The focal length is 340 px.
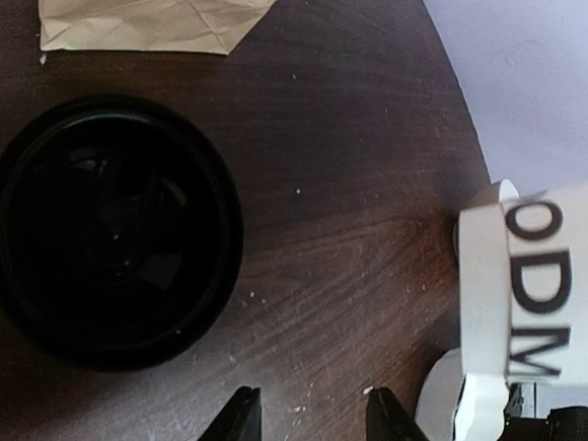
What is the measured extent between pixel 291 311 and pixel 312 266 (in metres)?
0.03

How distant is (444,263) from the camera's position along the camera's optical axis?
0.999 ft

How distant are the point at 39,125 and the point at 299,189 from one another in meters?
0.15

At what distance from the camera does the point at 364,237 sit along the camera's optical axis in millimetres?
236

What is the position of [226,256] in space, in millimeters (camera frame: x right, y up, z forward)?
(-24, -13, 119)

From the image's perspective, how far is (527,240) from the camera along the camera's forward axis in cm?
7.8

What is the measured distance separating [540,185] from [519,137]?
0.08m

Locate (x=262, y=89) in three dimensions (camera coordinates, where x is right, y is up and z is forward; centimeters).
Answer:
(-2.1, 8.2, 20.4)

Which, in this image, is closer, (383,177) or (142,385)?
(142,385)

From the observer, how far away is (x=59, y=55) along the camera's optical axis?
12.7cm

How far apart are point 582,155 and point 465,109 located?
0.20m

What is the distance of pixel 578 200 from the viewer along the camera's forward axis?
7.4 centimetres

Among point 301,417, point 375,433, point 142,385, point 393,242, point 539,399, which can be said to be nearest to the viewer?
point 375,433

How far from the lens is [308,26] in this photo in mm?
249

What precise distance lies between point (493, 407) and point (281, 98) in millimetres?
352

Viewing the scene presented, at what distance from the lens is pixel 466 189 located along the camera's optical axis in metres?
0.38

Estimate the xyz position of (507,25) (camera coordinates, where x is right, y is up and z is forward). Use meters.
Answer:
(0.341, 0.319, 0.416)

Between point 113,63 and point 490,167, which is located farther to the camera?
point 490,167

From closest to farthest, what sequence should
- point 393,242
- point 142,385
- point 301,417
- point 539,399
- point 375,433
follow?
point 375,433, point 142,385, point 301,417, point 393,242, point 539,399

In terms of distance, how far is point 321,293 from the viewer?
0.20 metres

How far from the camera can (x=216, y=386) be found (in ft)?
0.49

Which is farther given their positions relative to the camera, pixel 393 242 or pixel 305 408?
pixel 393 242

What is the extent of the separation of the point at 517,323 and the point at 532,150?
1.641 feet
